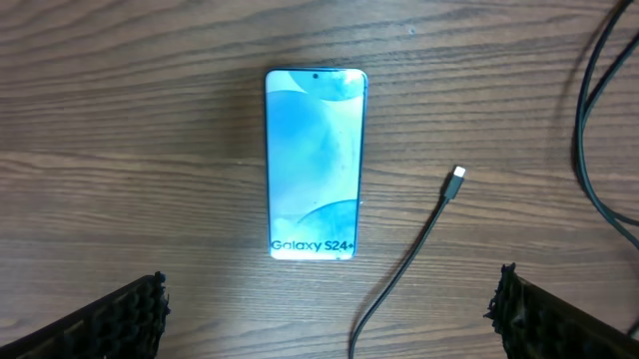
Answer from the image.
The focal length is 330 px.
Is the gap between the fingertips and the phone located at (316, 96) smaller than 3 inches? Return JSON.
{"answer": false}
